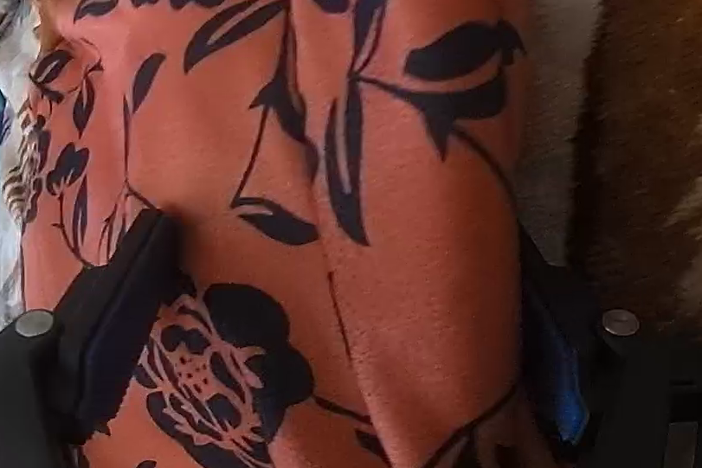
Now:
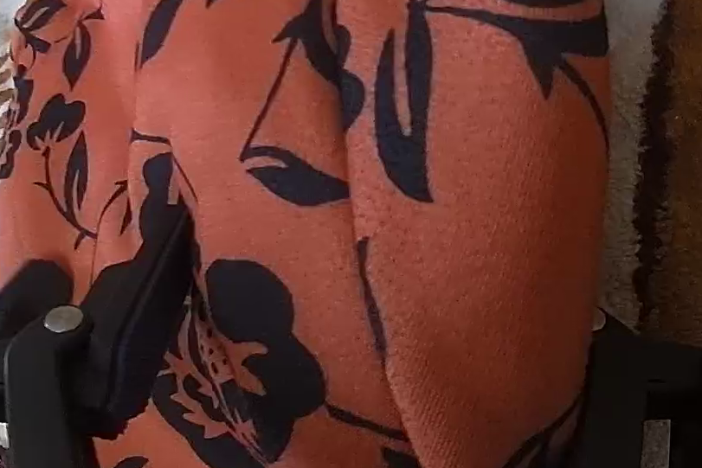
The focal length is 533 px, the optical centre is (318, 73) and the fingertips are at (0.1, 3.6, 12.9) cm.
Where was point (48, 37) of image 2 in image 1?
[60, 88]
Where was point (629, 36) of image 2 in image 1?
[560, 72]
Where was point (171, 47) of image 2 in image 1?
[153, 106]
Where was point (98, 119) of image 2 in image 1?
[97, 165]
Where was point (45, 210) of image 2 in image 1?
[60, 248]
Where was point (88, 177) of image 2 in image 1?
[88, 216]
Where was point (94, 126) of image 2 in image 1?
[94, 171]
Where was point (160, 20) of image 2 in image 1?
[143, 81]
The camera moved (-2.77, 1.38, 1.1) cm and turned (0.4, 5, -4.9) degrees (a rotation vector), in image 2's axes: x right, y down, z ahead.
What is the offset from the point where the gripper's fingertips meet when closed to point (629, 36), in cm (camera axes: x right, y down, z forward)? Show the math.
Match in image 1: (560, 72)
Lens distortion: too large to triangulate
Depth by eye ~ 11.3 cm
Right of the camera ~ 7.5 cm
Down from the camera ~ -0.9 cm
Offset = (right, down, depth) - fingertips = (7.5, -0.9, 11.3) - (0.1, 3.6, 12.9) = (7.4, -4.5, -1.6) cm
Would closing now pinch that exact spot? no
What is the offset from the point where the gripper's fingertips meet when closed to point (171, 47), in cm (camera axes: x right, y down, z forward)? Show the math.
Match in image 1: (153, 106)
Lens distortion: too large to triangulate
Depth by eye ~ 11.2 cm
Right of the camera = (x - centre x) * depth / focal length = (171 - 318) * 11.2 / 533 = -3.1 cm
Down from the camera = (y - centre y) * depth / focal length = (47 - 73) * 11.2 / 533 = -0.5 cm
Offset = (right, down, depth) - fingertips = (-3.1, -0.5, 11.2) - (0.1, 3.6, 12.9) = (-3.2, -4.1, -1.7) cm
Would closing now pinch that exact spot? no
